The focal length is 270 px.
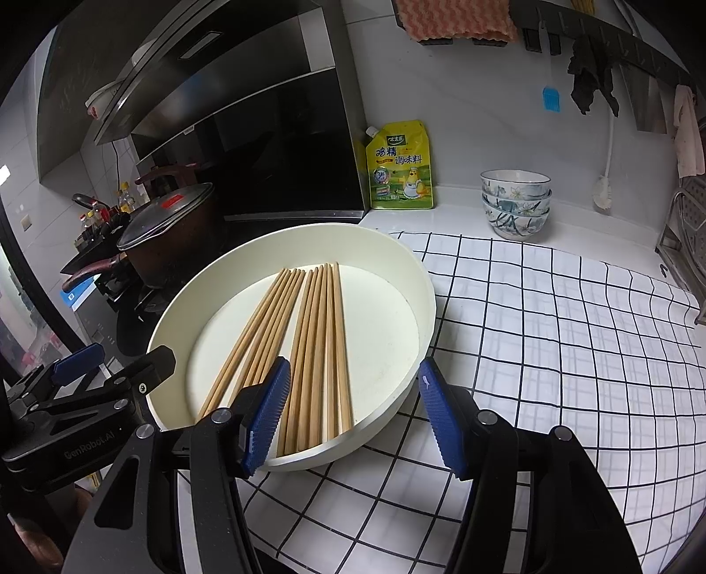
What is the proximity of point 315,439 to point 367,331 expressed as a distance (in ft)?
0.385

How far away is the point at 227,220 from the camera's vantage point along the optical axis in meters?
0.683

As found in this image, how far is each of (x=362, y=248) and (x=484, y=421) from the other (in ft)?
0.903

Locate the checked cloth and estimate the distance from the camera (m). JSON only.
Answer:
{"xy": [552, 318], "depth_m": 0.259}

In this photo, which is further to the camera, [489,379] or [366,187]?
[366,187]

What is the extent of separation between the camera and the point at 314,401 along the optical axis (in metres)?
0.218

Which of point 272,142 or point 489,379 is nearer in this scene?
point 489,379

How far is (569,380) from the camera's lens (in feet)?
0.656

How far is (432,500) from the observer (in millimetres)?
159

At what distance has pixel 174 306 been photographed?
10.75 inches

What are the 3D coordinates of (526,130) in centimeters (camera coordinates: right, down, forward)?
(30.5, -30.3, 33.7)

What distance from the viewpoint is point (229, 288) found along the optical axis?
1.131 ft

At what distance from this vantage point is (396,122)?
436 millimetres

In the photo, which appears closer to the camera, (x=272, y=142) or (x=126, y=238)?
(x=126, y=238)

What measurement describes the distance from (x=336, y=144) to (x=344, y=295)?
30.8 centimetres

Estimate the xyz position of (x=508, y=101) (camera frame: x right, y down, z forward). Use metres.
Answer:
(0.267, -0.348, 0.318)

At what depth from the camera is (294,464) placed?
0.140 meters

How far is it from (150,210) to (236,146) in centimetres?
30.1
